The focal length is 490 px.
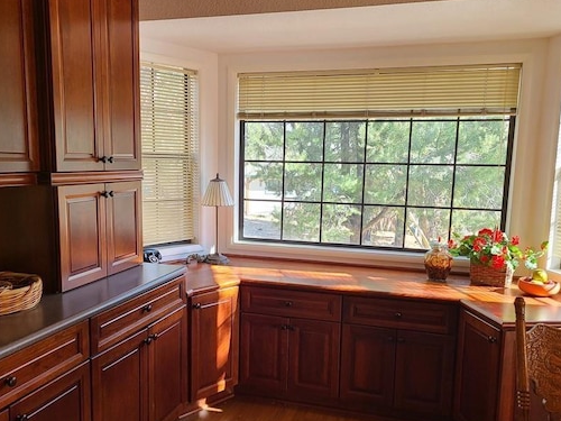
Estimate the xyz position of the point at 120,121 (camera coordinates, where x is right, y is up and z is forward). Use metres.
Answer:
(-0.78, 0.43, 2.37)

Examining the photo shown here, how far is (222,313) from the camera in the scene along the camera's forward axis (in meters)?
2.86

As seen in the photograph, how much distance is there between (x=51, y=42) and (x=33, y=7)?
14 cm

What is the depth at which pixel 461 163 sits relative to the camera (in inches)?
128

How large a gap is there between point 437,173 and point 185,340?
1957 mm

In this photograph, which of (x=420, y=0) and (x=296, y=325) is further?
(x=296, y=325)

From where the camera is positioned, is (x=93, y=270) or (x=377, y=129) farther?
(x=377, y=129)

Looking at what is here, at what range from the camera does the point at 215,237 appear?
143 inches

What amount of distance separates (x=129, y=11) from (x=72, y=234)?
1.14 meters

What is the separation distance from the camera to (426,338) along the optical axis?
107 inches

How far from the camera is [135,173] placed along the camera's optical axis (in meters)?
2.50

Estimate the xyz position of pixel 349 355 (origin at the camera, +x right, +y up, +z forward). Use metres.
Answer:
(0.40, -0.85, 2.83)

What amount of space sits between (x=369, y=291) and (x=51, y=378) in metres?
1.72

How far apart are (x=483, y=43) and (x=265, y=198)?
5.70 feet

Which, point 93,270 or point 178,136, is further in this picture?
point 178,136

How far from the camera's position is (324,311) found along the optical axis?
2.85 meters

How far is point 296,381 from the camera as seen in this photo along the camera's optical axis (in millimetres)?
2935

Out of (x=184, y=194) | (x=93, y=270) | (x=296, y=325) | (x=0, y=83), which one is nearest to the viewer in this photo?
(x=0, y=83)

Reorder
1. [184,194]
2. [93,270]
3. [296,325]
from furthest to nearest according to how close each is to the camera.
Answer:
1. [184,194]
2. [296,325]
3. [93,270]

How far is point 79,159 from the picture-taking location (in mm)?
2083

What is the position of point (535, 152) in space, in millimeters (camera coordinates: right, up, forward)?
(1568, 356, 3064)

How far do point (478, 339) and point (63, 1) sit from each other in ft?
8.13

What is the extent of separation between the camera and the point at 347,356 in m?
2.83
